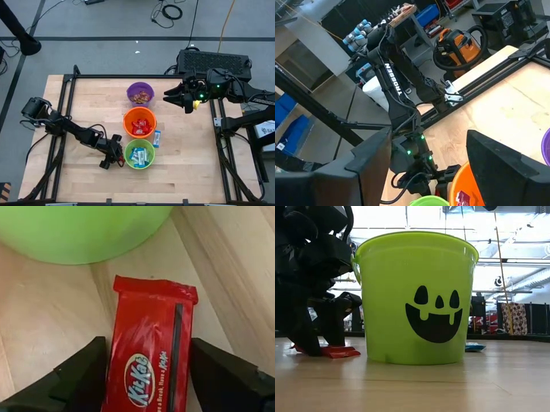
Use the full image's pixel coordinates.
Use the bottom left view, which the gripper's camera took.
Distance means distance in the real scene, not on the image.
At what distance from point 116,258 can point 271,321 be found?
0.075 m

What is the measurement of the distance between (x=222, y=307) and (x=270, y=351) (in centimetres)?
2.8

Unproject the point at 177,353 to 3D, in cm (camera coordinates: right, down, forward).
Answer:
(1.5, 1.6, 9.3)

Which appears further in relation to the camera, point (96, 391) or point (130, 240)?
point (130, 240)

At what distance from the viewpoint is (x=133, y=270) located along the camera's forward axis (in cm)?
11.4

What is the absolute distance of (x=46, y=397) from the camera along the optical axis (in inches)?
2.33

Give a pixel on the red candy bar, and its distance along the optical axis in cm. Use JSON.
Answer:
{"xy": [148, 361], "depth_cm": 9.1}

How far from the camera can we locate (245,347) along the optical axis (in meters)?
0.111

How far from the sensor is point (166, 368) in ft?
0.299

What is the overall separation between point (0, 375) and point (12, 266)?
4.7cm

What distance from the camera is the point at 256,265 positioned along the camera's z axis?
0.120 metres

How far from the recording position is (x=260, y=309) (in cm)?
11.5

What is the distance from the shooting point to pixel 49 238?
85mm

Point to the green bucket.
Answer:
[61, 207]

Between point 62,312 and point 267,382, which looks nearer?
point 267,382

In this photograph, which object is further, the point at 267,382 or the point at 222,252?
the point at 222,252

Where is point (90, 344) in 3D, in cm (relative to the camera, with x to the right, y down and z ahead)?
(-1.9, 1.4, 9.8)

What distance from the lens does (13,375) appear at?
9.9cm

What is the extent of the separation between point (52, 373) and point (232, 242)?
0.099m
